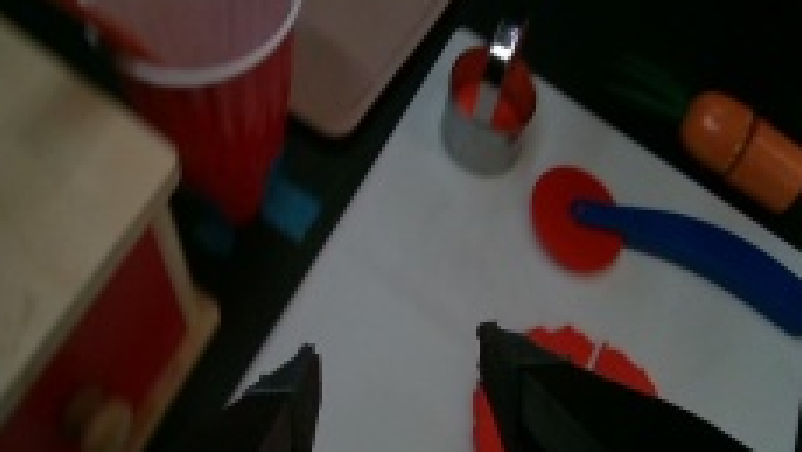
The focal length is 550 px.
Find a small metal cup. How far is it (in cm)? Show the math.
Position in the image: (492, 96)
Edges: (448, 89), (534, 106)
Size in the image = √((534 - 448)² + (106 - 89)²) = 88 px
True size ≈ 4.7 cm
Depth = focal length · true size / size in the image = 550 · 4.7 / 88 = 29.4 cm
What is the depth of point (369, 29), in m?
0.347
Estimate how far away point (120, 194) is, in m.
0.185
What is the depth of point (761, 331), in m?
0.292
